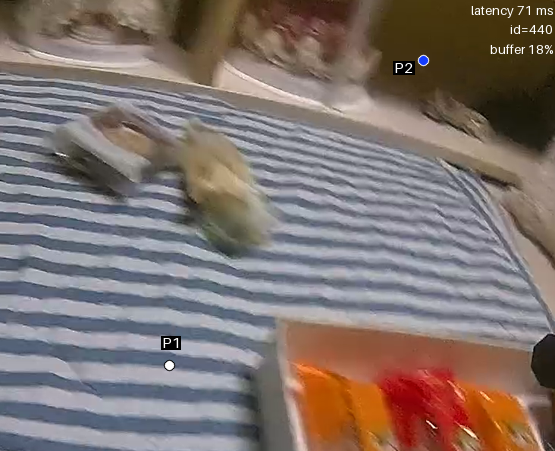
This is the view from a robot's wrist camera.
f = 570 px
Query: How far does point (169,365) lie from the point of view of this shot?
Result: About 0.307 m from the camera.
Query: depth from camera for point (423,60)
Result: 0.879 m or so.
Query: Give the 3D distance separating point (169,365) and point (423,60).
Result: Approximately 0.736 m.
